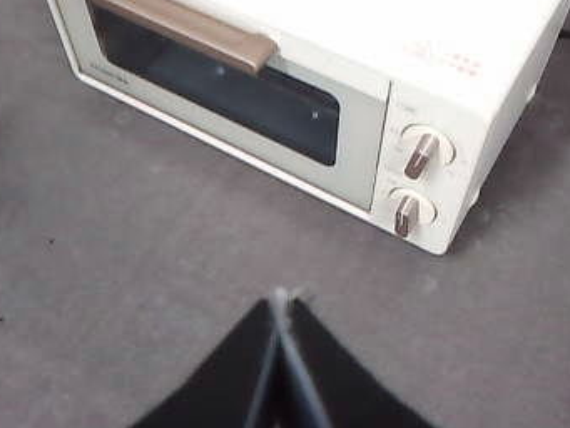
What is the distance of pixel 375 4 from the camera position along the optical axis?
1.551ft

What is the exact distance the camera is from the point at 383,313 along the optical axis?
585mm

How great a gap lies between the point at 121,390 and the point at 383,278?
0.708ft

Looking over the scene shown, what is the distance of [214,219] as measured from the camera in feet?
2.054

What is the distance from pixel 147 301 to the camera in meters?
0.589

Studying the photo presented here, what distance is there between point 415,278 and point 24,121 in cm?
37.3

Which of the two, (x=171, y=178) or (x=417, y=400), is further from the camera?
(x=171, y=178)

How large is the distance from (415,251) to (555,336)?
0.122 metres

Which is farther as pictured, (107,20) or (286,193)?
(286,193)

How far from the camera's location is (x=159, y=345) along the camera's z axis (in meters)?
0.572

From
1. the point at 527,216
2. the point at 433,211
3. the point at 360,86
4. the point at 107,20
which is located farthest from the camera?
the point at 527,216

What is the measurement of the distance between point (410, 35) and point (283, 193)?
0.218 m

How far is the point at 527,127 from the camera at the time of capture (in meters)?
0.677

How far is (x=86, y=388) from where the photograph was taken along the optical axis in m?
0.555

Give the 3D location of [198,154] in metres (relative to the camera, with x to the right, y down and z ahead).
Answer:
(-0.077, -0.052, 0.660)

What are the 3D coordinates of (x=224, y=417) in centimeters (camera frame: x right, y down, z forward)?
(-0.7, 2.3, 8.9)

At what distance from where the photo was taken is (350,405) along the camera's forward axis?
9.2 centimetres

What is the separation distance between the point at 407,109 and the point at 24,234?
33.8 cm

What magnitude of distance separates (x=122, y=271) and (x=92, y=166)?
108 millimetres

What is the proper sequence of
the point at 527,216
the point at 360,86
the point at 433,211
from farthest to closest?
1. the point at 527,216
2. the point at 433,211
3. the point at 360,86

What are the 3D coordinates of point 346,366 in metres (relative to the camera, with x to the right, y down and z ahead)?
(0.008, 0.021, 0.103)

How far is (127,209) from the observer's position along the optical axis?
0.631m
